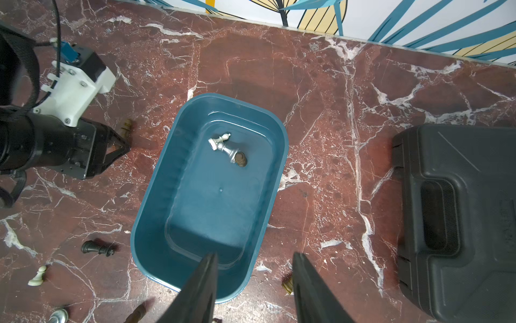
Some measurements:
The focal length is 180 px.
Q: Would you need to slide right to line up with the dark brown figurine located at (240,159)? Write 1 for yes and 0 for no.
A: 0
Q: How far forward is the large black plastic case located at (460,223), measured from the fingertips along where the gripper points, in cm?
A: 11 cm
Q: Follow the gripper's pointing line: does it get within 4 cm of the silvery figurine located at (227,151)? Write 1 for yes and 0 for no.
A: 0
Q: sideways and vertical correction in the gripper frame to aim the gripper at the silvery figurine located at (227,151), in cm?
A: 5 cm to the left, 4 cm down
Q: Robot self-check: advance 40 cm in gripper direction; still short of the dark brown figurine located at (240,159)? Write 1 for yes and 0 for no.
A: 0
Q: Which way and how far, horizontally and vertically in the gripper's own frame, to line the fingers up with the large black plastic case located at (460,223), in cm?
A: 26 cm to the right, 8 cm down
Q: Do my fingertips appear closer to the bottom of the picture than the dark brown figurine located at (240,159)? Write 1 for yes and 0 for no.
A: 1
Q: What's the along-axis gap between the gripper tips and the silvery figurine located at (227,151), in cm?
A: 22 cm
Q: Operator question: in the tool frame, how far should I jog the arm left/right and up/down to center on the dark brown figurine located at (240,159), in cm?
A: 2 cm to the left, 4 cm down
